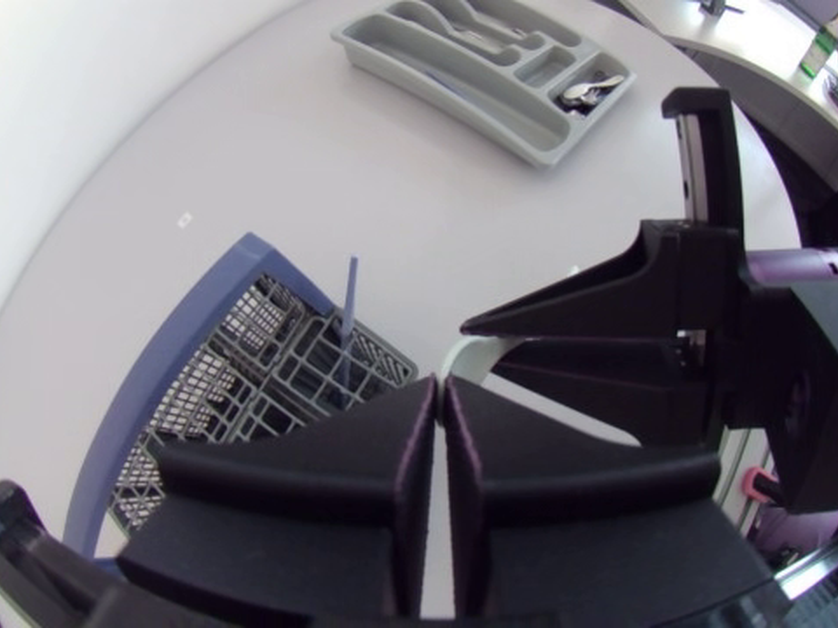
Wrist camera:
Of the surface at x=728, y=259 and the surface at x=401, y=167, the surface at x=401, y=167 is lower.
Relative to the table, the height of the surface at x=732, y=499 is 3cm.
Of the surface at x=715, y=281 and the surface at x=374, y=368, the surface at x=374, y=368 is lower.
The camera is 34cm above the table.
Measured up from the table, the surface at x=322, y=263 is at 0cm.
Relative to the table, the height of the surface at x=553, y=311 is 23cm.
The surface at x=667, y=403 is 23cm above the table.
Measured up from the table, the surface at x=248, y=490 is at 30cm.
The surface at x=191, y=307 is 21cm above the table.
